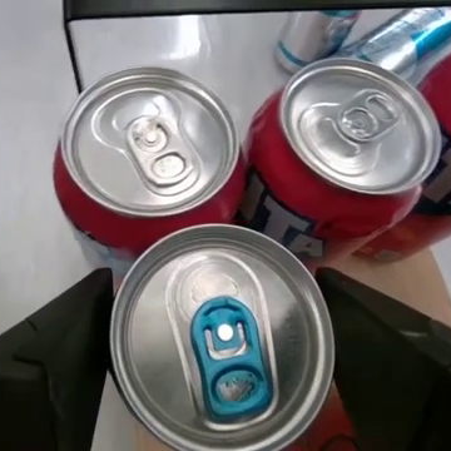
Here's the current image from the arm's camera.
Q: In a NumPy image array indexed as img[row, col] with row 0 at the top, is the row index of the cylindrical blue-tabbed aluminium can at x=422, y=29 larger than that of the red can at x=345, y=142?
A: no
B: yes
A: A: no
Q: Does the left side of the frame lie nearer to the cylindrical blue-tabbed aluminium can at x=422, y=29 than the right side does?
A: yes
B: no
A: B: no
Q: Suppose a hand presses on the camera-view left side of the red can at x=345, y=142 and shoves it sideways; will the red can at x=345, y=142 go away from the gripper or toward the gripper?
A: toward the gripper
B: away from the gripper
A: B: away from the gripper
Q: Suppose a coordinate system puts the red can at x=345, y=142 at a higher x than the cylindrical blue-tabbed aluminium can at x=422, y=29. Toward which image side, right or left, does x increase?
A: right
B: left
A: B: left
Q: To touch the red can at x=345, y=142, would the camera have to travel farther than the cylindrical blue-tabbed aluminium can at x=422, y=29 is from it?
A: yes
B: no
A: B: no
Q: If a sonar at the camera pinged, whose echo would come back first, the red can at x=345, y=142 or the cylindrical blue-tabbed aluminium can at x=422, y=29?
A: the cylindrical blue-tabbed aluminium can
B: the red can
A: B: the red can
